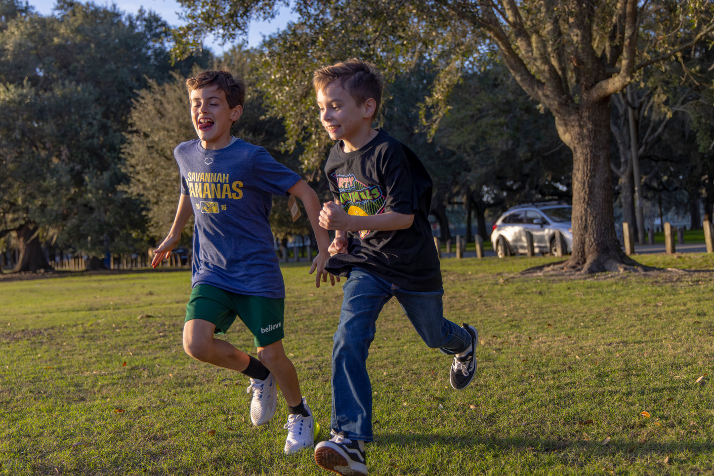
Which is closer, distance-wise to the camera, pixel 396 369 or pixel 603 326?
pixel 396 369

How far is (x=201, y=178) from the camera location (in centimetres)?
385

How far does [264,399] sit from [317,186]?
92.5ft

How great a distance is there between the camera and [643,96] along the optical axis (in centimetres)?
2656

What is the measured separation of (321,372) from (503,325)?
10.2ft

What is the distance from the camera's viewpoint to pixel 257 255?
3.71 metres

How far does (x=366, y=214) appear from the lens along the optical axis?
3609 millimetres

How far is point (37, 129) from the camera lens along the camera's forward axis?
30.6 metres

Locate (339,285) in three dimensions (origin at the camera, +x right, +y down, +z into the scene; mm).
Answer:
(-443, 1221, 16172)

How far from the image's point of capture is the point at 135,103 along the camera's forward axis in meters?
29.0

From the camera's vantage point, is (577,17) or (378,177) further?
(577,17)

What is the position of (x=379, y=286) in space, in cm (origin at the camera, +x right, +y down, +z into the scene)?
(12, 26, 346)

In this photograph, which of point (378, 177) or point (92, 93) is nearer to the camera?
point (378, 177)

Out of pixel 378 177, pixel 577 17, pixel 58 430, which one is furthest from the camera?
pixel 577 17

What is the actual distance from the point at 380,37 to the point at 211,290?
9.52 metres

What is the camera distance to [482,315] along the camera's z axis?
898 centimetres

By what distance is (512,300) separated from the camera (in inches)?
408

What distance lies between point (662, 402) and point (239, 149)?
10.4 feet

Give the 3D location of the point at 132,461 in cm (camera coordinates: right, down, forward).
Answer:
(-127, 126, 357)

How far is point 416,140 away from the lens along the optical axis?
4088 centimetres

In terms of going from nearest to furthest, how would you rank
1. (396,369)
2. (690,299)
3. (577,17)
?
(396,369)
(690,299)
(577,17)

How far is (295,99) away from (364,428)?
10305 mm

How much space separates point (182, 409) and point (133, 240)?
101 feet
